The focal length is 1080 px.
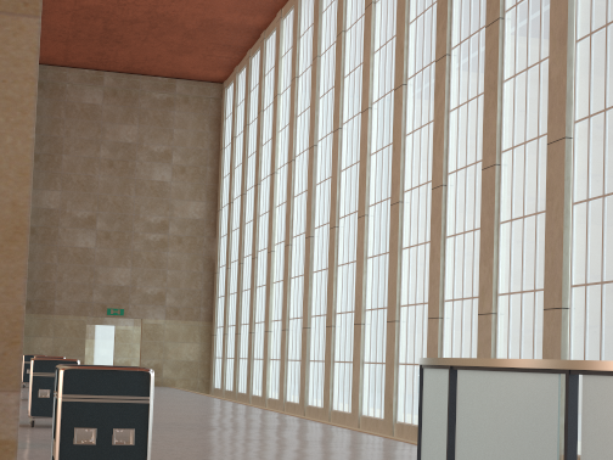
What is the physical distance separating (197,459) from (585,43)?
11.5m

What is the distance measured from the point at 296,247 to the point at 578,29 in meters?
22.7

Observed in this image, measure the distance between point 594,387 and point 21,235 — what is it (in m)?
5.09

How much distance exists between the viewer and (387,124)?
111ft

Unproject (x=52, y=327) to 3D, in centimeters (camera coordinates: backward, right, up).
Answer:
(-5823, -1374, -532)

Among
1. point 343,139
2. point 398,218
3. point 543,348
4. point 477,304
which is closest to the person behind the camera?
point 543,348

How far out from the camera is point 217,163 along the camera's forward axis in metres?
61.6

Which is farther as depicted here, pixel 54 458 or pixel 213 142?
pixel 213 142

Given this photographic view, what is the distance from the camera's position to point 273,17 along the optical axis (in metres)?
50.0

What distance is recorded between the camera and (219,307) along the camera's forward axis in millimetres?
59496

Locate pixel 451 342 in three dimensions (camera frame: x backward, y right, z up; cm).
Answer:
(-2738, 372, -288)

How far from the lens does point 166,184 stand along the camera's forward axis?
6069 cm

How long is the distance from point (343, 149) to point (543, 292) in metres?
16.3

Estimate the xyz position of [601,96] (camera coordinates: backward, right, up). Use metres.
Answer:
(-21.17, 5.77, 2.60)

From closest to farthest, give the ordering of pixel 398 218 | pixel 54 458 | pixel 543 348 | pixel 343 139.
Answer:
1. pixel 54 458
2. pixel 543 348
3. pixel 398 218
4. pixel 343 139

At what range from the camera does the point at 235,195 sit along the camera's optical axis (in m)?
57.1

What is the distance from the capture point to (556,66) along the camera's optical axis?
22.8m

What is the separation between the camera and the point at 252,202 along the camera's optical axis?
5273 centimetres

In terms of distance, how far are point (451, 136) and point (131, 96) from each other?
116ft

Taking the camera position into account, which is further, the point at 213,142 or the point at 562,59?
the point at 213,142

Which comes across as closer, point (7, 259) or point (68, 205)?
point (7, 259)

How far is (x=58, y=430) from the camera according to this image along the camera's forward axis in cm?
1173

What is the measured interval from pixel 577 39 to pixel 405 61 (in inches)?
405
